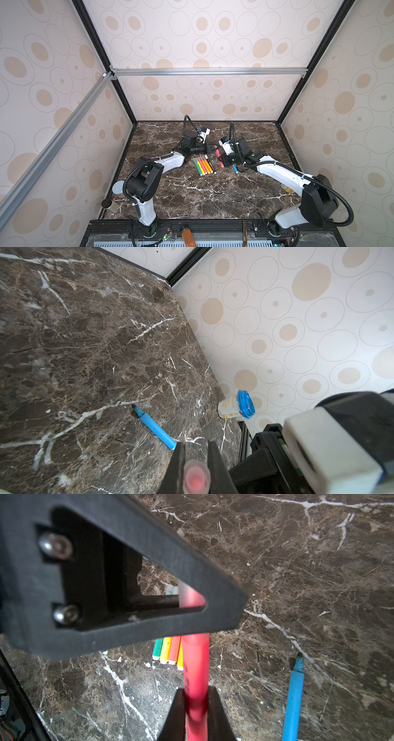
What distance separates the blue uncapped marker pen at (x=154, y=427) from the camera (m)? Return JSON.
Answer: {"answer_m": 0.261}
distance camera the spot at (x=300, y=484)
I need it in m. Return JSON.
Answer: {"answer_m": 0.109}
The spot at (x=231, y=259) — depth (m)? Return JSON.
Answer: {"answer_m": 0.537}
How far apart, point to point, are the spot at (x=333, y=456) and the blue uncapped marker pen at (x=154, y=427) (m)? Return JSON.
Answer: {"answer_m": 0.252}
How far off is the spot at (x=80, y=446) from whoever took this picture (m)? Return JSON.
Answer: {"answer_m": 0.178}
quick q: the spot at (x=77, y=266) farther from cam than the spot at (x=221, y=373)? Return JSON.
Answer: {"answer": false}
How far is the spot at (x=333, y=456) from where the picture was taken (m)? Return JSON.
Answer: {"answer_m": 0.061}
